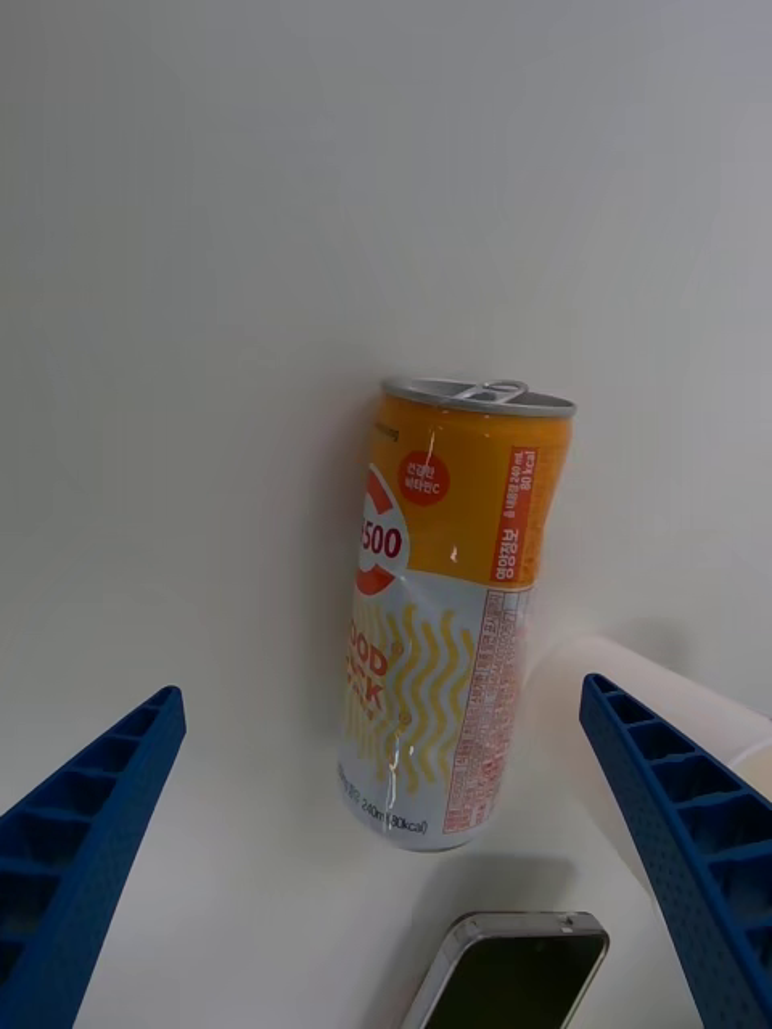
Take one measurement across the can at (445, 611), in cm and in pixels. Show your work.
Physical size ~ 4.8 cm
Opposite edges: (354, 593), (524, 627)
Size in the image = sqrt((524 - 354)**2 + (627 - 593)**2) = 173 px
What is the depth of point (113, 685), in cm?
18.1
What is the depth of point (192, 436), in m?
0.170
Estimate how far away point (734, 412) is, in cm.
24.8
